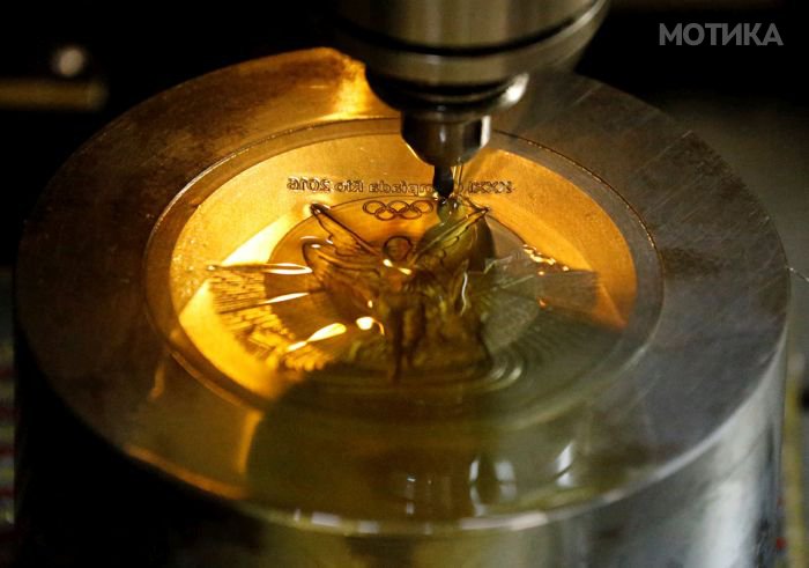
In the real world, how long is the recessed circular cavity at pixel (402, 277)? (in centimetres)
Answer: 9.0 centimetres
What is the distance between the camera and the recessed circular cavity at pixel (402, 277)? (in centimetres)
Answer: 35.3 centimetres
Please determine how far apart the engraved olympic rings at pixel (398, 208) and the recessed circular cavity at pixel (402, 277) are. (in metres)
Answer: 0.021 metres
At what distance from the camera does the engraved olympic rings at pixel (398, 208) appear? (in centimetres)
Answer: 37.0 centimetres
